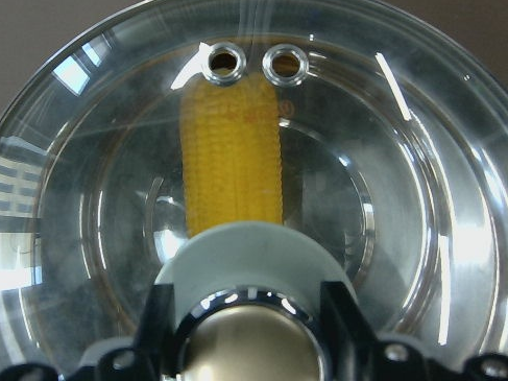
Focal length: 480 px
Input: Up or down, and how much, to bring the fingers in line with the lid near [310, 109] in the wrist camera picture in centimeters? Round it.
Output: 6 centimeters up
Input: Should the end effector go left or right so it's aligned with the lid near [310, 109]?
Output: right
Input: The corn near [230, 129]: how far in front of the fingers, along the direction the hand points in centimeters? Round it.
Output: 7 centimeters
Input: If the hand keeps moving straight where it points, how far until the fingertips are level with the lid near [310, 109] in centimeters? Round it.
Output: 9 centimeters
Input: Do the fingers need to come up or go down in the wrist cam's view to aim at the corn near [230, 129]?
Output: up
